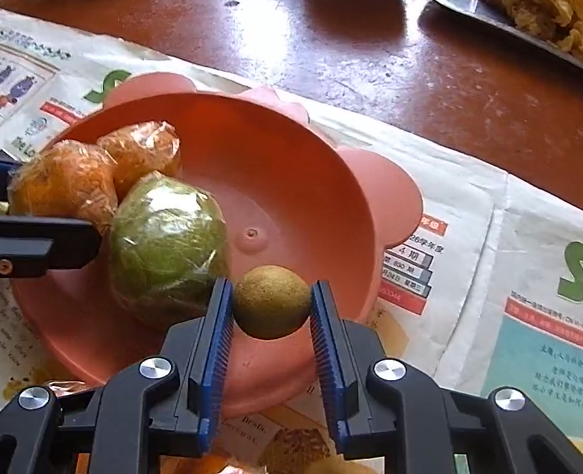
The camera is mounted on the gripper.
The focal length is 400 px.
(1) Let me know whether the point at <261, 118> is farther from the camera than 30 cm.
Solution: no
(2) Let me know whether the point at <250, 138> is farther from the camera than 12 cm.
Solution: yes
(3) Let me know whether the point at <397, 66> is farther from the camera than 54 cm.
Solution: no
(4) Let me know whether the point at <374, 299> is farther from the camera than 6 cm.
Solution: yes
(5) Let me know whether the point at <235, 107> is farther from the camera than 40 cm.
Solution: no
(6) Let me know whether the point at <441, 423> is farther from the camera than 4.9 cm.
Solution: yes
